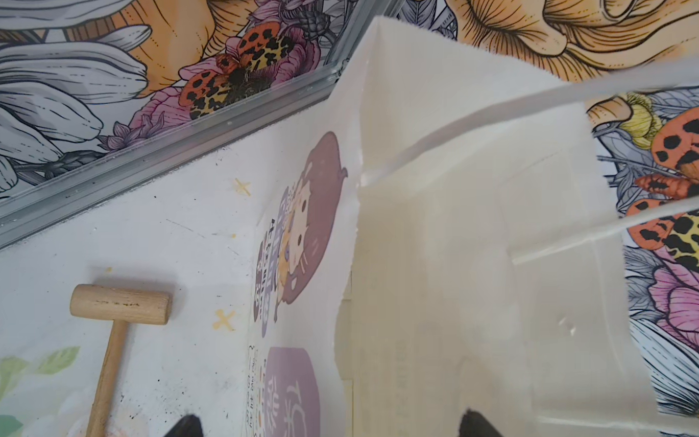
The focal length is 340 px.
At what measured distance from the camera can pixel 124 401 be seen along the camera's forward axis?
27.8 centimetres

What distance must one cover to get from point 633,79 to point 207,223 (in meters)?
0.417

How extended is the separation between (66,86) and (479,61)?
311mm

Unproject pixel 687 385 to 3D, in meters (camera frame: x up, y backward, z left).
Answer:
(-0.179, -0.403, -0.384)

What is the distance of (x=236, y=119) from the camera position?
1.415 feet

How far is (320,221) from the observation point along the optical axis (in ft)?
0.426

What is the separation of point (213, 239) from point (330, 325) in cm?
28.3

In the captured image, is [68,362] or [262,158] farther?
[262,158]

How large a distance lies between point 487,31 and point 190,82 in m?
0.329

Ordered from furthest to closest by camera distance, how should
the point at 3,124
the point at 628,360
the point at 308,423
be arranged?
the point at 3,124, the point at 628,360, the point at 308,423

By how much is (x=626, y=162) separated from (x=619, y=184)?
0.072ft

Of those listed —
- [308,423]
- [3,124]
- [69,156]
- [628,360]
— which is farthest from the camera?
[69,156]

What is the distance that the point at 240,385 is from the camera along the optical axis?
1.039ft

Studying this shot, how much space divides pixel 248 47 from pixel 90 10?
0.542ft

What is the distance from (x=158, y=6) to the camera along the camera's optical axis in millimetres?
272

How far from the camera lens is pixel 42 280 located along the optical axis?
283 mm

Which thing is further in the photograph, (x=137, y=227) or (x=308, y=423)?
(x=137, y=227)

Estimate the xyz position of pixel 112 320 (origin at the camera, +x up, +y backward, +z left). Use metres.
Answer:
(-0.082, -0.281, 0.204)

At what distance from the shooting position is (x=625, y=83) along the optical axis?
1.079ft

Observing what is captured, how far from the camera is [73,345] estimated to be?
277 mm

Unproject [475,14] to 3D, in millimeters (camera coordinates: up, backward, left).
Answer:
(209, -400, -138)

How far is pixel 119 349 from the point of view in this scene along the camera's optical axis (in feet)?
0.915

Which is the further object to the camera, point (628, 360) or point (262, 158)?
point (262, 158)
